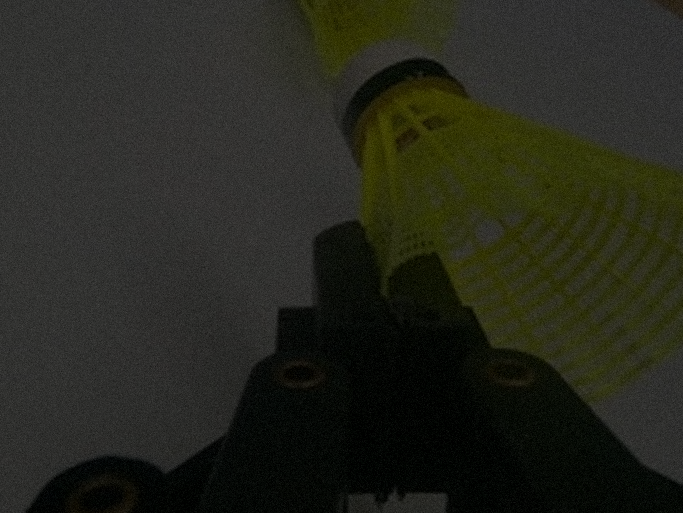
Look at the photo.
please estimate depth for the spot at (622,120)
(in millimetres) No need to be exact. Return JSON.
{"value_mm": 296}
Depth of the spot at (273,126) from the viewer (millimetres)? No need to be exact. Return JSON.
{"value_mm": 240}
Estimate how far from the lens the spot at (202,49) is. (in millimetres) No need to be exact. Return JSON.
{"value_mm": 262}
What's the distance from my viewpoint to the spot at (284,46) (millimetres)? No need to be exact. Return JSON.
{"value_mm": 276}
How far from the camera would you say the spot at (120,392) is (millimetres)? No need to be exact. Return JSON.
{"value_mm": 159}
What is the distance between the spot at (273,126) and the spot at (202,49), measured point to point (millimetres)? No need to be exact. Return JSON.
{"value_mm": 56}
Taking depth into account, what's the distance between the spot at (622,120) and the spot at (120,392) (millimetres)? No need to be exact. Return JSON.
{"value_mm": 255}
